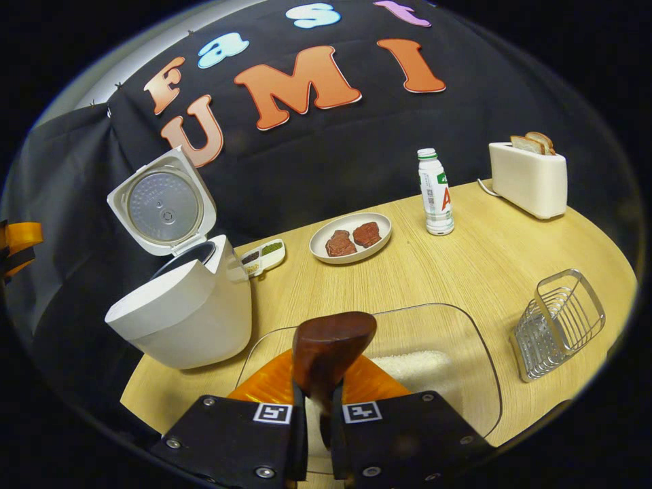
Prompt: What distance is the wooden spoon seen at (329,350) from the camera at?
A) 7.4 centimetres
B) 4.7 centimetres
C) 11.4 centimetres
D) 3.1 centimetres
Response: A

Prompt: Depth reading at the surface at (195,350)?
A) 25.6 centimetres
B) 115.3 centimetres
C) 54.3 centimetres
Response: A

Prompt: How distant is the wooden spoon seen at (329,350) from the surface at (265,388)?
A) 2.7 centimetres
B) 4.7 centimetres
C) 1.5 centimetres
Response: B

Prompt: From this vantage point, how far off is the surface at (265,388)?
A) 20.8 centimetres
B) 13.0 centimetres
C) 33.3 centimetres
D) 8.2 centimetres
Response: D

